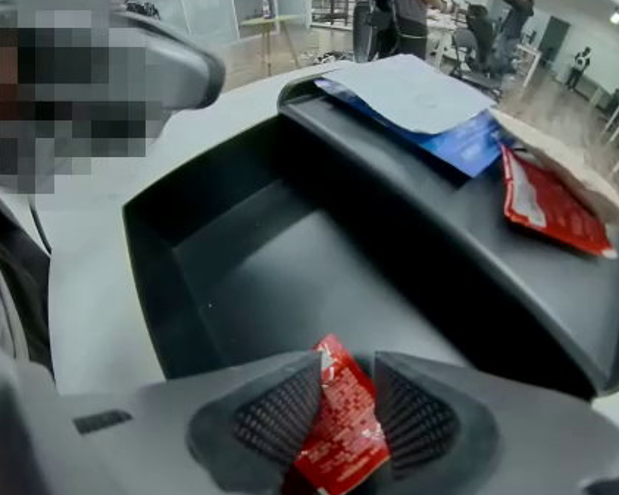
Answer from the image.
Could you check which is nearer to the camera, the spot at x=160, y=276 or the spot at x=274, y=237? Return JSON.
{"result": "spot at x=160, y=276"}
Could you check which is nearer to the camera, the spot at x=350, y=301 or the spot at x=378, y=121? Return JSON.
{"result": "spot at x=378, y=121"}
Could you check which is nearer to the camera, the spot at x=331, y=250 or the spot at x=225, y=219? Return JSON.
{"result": "spot at x=331, y=250"}
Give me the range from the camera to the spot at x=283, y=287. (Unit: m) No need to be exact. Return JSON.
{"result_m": 0.14}
